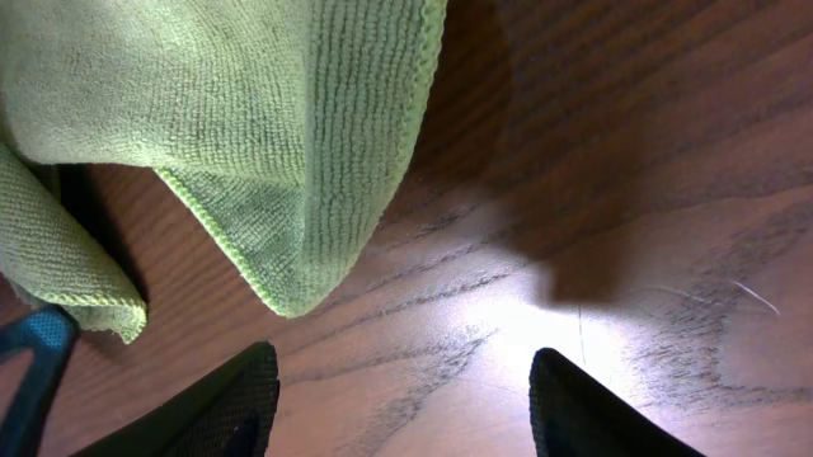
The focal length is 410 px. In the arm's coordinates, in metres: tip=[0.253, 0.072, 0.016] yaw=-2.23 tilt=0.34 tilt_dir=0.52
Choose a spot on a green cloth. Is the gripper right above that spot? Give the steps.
Green cloth: at (252, 95)
Spot straight below the gripper: (434, 316)
Offset right in the picture ≈ -0.051 m
Offset up in the picture ≈ 0.062 m
Picture right, in the arm's axes = (cos(yaw), sin(yaw)) = (cos(-2.23), sin(-2.23)) = (-0.612, -0.790)
Picture up, in the arm's axes = (-sin(yaw), cos(yaw)) = (0.790, -0.612)
Move = offset right × picture right + offset up × picture up = -0.051 × (-0.612, -0.790) + 0.062 × (0.790, -0.612) = (0.080, 0.002) m
Goal = tip + move = (0.253, 0.072) + (0.080, 0.002) = (0.333, 0.074) m
Distance to move = √(0.080² + 0.002²) = 0.080 m
Lined up (within 0.02 m)? 0.080 ≥ 0.02, so no
